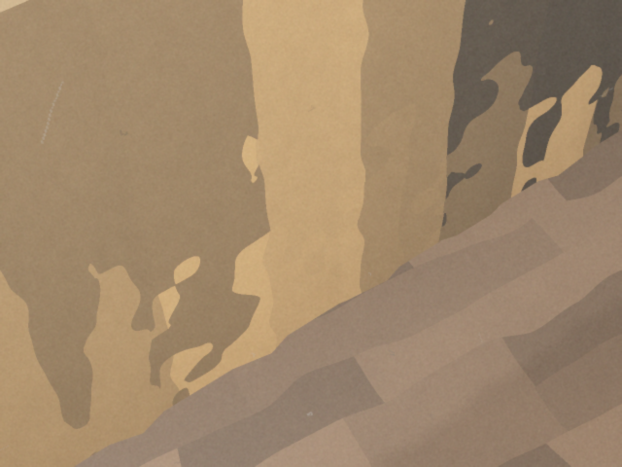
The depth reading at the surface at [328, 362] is 44 cm.
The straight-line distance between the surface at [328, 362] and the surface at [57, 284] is 18 cm.
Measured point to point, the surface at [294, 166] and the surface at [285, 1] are 6 cm apart.
